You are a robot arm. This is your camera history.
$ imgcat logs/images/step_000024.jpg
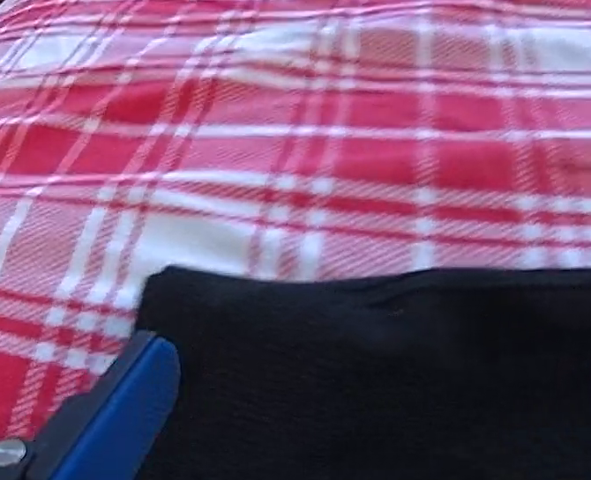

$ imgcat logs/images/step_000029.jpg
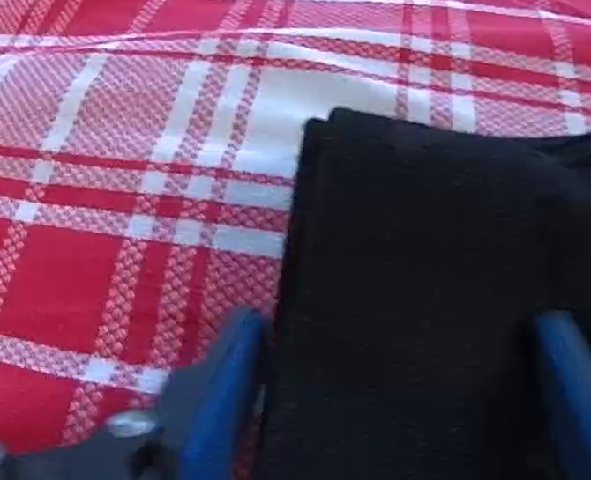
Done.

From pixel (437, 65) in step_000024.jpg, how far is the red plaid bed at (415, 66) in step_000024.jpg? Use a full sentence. The real-world distance between pixel (437, 65) in step_000024.jpg and the red plaid bed at (415, 66) in step_000024.jpg is approximately 11 millimeters.
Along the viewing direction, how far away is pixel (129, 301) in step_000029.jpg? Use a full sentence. Along the camera's viewing axis, pixel (129, 301) in step_000029.jpg is 122 millimeters out.
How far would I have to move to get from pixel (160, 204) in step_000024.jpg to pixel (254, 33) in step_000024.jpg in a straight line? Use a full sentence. Going straight from pixel (160, 204) in step_000024.jpg to pixel (254, 33) in step_000024.jpg covers 137 millimeters.
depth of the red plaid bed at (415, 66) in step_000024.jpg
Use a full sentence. Seen from the camera, the red plaid bed at (415, 66) in step_000024.jpg lies at a depth of 250 millimeters.
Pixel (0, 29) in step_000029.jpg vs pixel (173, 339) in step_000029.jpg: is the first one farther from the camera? Yes
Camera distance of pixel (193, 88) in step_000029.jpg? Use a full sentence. From where the picture was taken, pixel (193, 88) in step_000029.jpg is about 157 millimeters away.
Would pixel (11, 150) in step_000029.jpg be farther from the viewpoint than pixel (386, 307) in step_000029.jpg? Yes
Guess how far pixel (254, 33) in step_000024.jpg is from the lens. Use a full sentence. The z-distance from the camera to pixel (254, 33) in step_000024.jpg is 288 millimeters.
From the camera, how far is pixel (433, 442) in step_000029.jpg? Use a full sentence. Pixel (433, 442) in step_000029.jpg is at a depth of 94 millimeters.
